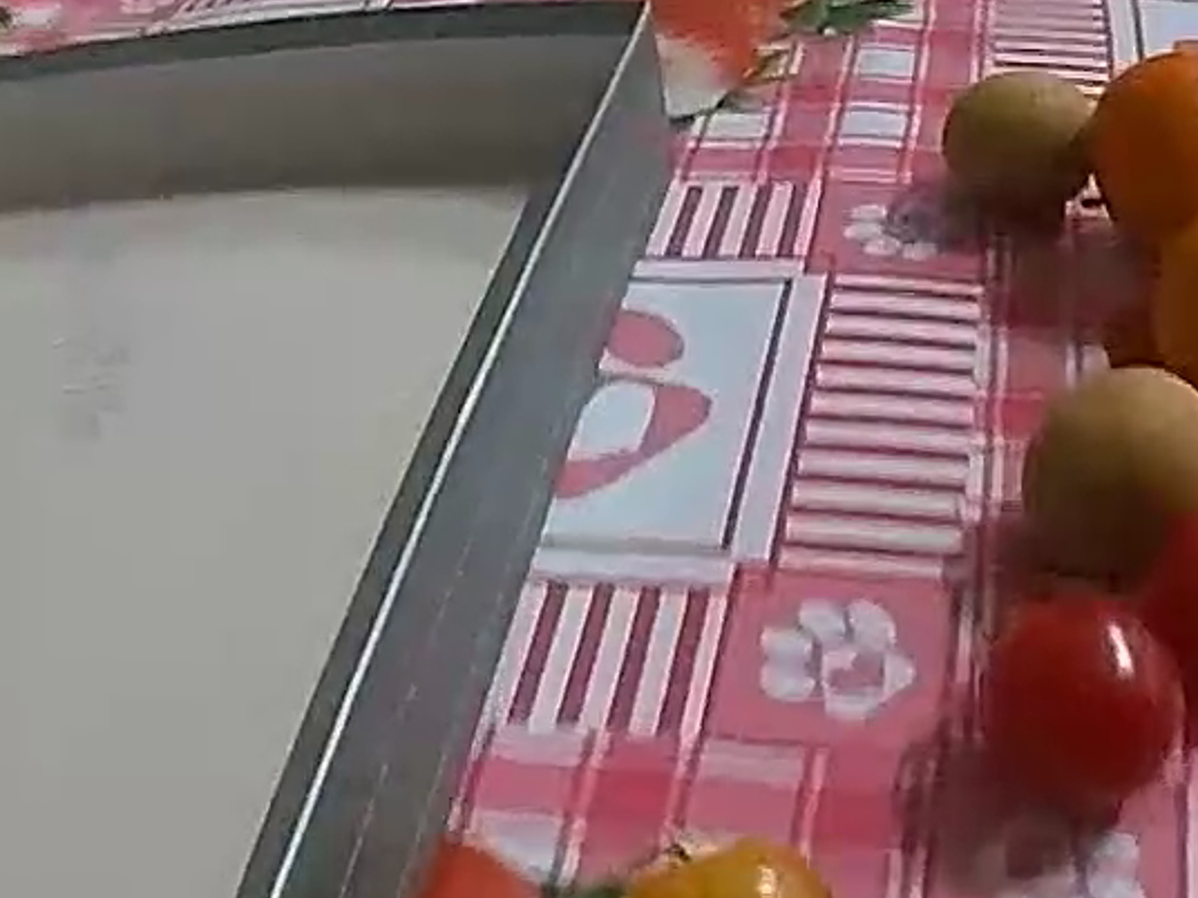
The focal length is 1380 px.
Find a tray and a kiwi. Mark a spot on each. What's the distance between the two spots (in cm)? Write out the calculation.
Tray: at (510, 331), depth: about 16.8 cm
Kiwi: at (1123, 470), depth: about 16.7 cm
Offset across the image: about 7.8 cm
Depth offset = 16.8 - 16.7 = 0.1 cm
Distance = sqrt(offset across the image^2 + depth offset^2) = sqrt(7.8^2 + 0.1^2) = 7.8 cm
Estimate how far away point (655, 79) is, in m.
0.231
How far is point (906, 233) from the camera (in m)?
0.233
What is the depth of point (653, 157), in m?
0.236
